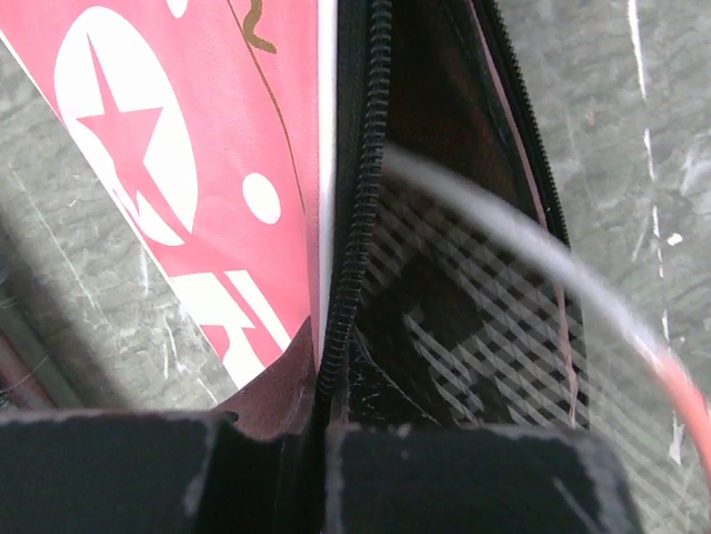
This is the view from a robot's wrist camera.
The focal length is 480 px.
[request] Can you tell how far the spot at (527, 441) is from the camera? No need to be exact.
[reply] 34mm.
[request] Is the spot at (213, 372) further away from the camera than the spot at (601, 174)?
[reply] yes
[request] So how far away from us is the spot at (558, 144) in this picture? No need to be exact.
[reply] Estimated at 238mm.
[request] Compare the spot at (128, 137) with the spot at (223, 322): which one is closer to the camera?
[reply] the spot at (128, 137)
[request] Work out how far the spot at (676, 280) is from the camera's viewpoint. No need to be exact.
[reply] The depth is 259mm.
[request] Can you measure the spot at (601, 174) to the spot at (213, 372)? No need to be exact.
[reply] I get 243mm.
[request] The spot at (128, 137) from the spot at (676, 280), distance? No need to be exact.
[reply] 293mm or so.
